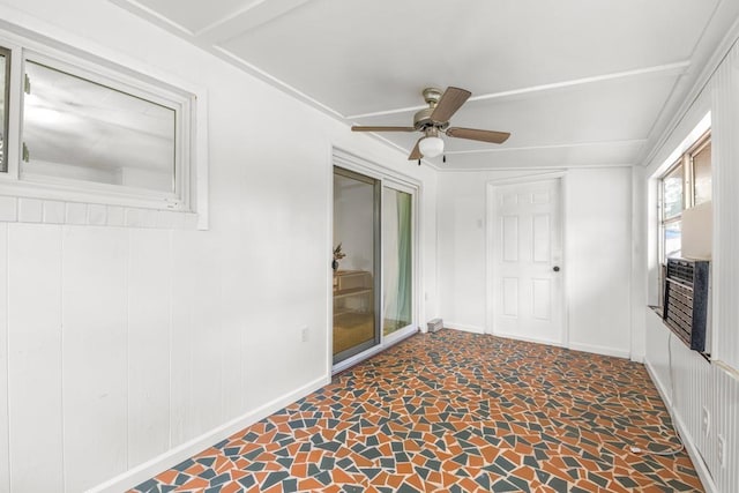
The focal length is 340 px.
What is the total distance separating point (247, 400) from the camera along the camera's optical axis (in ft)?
7.60

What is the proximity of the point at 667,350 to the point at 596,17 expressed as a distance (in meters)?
2.53

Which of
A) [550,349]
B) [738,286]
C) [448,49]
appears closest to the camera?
[738,286]

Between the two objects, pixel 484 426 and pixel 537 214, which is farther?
pixel 537 214

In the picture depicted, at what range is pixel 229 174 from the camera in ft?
7.12

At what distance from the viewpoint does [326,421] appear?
2.42 metres

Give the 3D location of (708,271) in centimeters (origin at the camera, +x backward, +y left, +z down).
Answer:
(-184, -181, 14)

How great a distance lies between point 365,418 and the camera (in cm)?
247

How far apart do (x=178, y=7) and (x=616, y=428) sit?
3.59 m

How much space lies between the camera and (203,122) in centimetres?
202

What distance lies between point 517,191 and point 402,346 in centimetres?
254

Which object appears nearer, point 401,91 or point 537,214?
point 401,91

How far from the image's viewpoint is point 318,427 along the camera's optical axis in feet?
7.68

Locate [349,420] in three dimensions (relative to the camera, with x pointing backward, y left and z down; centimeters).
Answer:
(-244, 14, 124)

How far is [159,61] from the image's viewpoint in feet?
5.98

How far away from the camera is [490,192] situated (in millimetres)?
4715

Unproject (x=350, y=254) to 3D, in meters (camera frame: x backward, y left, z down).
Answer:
(-3.54, 0.20, 0.08)

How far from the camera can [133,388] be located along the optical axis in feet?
5.70

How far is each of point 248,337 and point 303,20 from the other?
1.89 m

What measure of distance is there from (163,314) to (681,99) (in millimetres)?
3521

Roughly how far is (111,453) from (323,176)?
7.30 feet

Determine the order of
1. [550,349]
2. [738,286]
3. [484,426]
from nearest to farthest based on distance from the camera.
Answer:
[738,286] → [484,426] → [550,349]

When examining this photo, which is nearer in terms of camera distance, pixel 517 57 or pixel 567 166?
pixel 517 57
